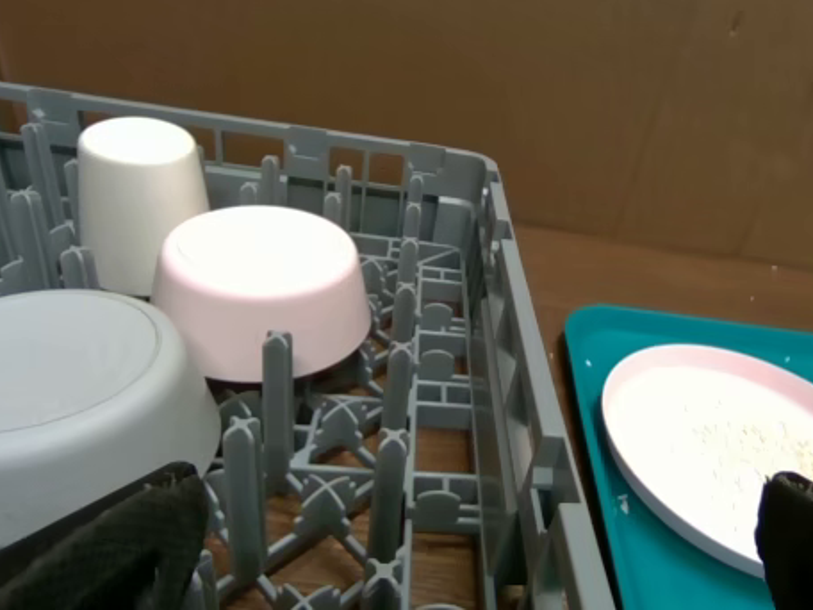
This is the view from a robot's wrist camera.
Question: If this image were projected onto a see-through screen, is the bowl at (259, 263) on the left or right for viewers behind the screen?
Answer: right

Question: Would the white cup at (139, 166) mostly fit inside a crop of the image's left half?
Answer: yes

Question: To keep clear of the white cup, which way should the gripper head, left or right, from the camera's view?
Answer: right

